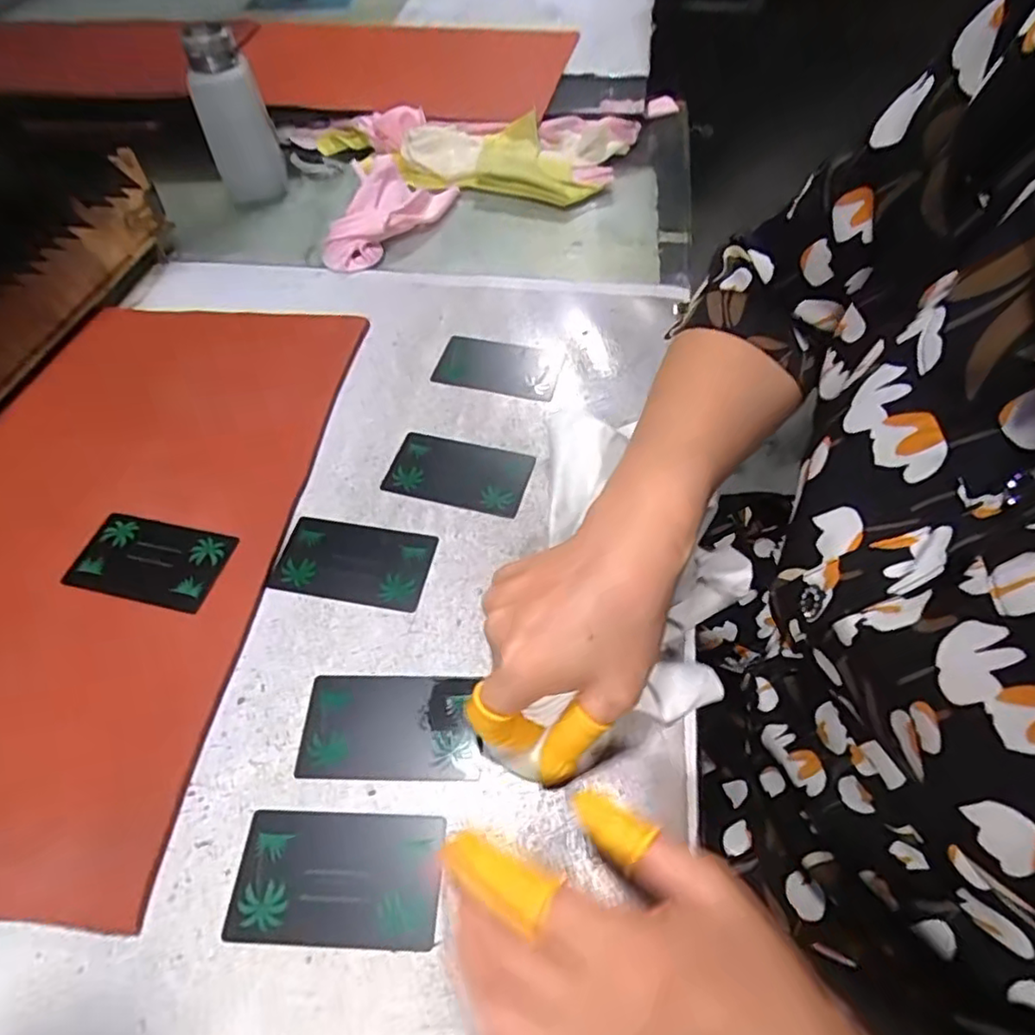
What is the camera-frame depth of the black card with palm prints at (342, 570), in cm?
35.4
